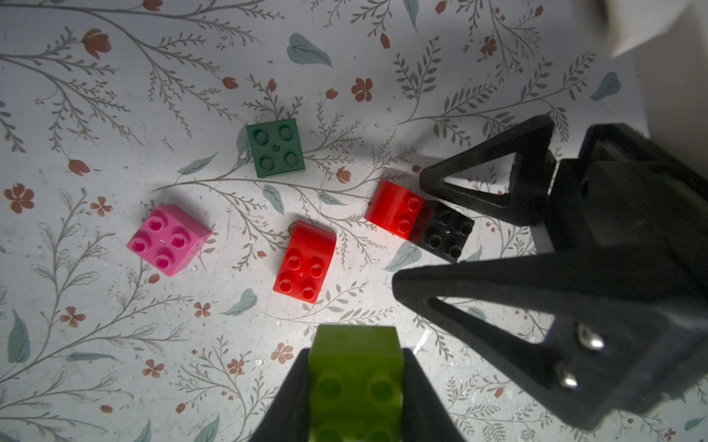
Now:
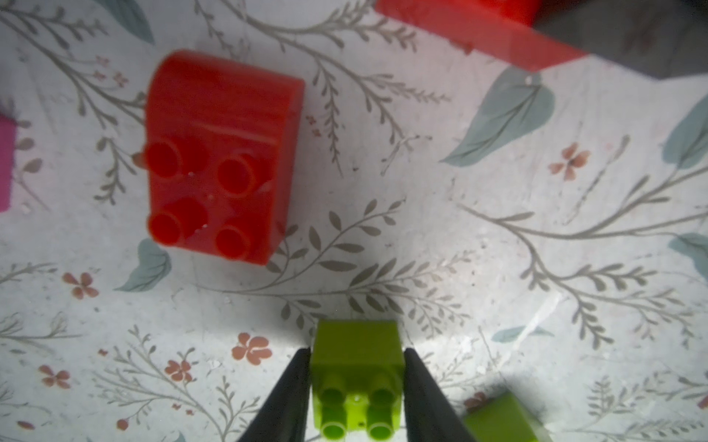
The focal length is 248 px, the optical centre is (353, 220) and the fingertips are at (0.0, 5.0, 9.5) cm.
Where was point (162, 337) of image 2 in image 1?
[234, 343]
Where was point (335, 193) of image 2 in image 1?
[340, 277]
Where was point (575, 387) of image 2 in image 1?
[440, 383]
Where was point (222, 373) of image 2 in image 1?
[261, 368]
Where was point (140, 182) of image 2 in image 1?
[257, 263]
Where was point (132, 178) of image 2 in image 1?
[254, 260]
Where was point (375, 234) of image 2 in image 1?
[354, 296]
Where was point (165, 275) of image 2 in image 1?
[251, 307]
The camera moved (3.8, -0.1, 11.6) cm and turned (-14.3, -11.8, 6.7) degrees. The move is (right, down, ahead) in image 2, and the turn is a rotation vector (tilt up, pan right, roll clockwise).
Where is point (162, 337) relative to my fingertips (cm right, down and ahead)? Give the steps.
Same point in image 1: (234, 343)
Lens distortion: small
Without the rotation = (234, 343) rotated by (14.3, 11.8, -6.7) degrees = (308, 276)
Shift in x = 308 - 162 = 146 px
Pixels from centre = 308 - 353 = -45 px
Depth = (focal length · move right - pixels from centre · move ahead) / shift = (248 · 3.8 - (-45) · 11.6) / 146 = (942.4 - (-522)) / 146 = 1464.4 / 146 = 10.0 cm
Right of the camera ≈ -7.8 cm
Down from the camera ≈ 4.5 cm
From the fingertips = (right, down, depth) - fingertips = (-7.8, 4.5, 10.0) - (0.0, 5.0, 9.5) = (-7.8, -0.5, 0.5) cm
Between the fingers? no
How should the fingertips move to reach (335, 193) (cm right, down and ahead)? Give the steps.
Same point in image 1: (340, 277)
Lens distortion: small
Without the rotation = (340, 277) rotated by (14.3, 11.8, -6.7) degrees = (394, 212)
Shift in x = 394 - 335 = 59 px
Pixels from centre = 394 - 353 = 41 px
Depth = (focal length · move right - pixels from centre · move ahead) / shift = (248 · 3.8 - 41 · 11.6) / 59 = (942.4 - 475.6) / 59 = 466.8 / 59 = 7.9 cm
Right of the camera = (x - centre x) · depth / focal length = (335 - 353) · 7.9 / 248 = -0.6 cm
Down from the camera = (y - centre y) · depth / focal length = (193 - 220) · 7.9 / 248 = -0.9 cm
From the fingertips = (right, down, depth) - fingertips = (-0.6, -0.9, 7.9) - (0.0, 5.0, 9.5) = (-0.6, -5.9, -1.6) cm
Between the fingers? no
